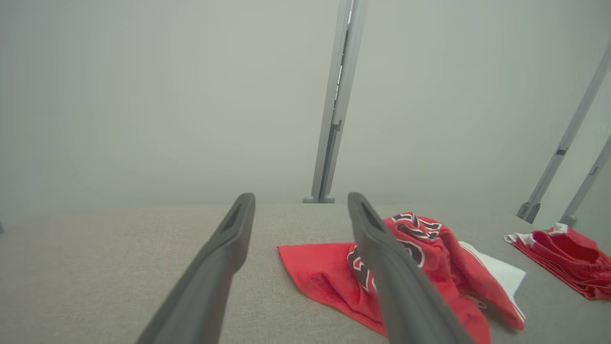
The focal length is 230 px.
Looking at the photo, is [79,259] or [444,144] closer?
[79,259]

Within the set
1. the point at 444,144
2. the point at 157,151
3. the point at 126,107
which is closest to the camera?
the point at 126,107

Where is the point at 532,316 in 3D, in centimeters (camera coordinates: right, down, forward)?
(28.2, 16.4, 27.6)

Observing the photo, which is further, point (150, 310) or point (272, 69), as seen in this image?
point (272, 69)

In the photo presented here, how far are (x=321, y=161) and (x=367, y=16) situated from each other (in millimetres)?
406

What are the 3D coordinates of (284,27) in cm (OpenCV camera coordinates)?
(-5.2, -38.3, 56.5)

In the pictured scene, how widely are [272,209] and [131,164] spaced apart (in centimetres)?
44.7

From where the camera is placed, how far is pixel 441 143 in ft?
2.588

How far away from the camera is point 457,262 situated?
0.244 meters

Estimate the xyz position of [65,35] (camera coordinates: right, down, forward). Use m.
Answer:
(-0.519, -0.322, 0.467)

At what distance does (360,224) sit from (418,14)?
2.523 ft

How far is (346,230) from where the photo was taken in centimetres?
39.2

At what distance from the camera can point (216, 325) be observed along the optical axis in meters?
0.064

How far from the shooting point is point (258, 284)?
0.877 feet

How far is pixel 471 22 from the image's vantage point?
649 mm

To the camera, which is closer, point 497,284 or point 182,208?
point 497,284

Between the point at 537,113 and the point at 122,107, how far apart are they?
1314mm

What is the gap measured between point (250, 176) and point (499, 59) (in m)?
0.856

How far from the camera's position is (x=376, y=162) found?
775 mm

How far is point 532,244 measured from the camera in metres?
0.393

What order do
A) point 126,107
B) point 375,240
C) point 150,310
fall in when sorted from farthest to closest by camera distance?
point 126,107 → point 150,310 → point 375,240

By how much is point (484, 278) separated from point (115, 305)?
384mm

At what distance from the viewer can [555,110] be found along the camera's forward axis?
0.821 m
